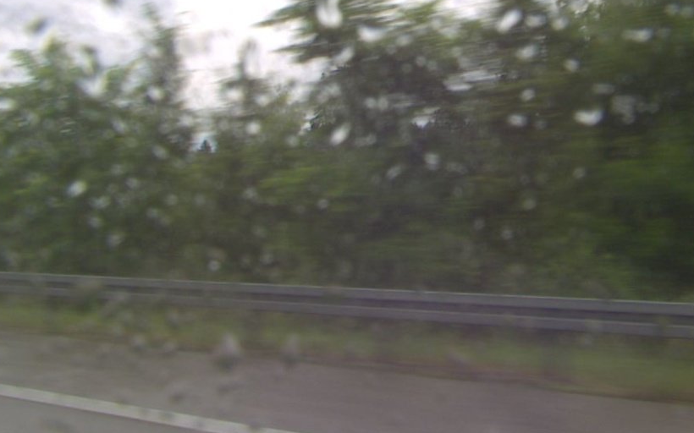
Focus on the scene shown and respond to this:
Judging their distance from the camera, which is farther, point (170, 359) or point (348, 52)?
point (348, 52)

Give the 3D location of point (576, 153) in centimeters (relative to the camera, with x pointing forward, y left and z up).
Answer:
(1028, -289, 76)

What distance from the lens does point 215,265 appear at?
48.1ft

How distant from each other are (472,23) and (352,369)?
5.25 m

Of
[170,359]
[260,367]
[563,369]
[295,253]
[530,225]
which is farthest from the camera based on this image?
[295,253]

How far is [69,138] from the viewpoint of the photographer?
56.4 feet

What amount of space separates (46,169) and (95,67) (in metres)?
2.15

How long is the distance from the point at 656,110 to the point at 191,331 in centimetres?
676

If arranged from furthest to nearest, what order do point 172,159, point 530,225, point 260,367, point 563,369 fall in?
1. point 172,159
2. point 530,225
3. point 260,367
4. point 563,369

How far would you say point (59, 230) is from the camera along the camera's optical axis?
16127 millimetres

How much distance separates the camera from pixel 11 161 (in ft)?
59.2

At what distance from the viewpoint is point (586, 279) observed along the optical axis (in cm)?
2701

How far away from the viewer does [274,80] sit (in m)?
14.6

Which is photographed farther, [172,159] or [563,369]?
[172,159]

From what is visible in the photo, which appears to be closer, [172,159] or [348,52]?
[348,52]

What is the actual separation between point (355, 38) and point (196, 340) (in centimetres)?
487

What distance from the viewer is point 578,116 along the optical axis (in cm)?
1114

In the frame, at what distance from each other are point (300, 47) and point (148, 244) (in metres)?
5.72

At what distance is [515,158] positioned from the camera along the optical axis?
11142mm

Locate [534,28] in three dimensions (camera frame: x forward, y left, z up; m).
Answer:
(11.68, -2.67, 2.57)

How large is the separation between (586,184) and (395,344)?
311 cm

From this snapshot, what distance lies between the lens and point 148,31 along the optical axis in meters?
16.5

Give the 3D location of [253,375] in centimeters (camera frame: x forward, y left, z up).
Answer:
(835, 92, -153)
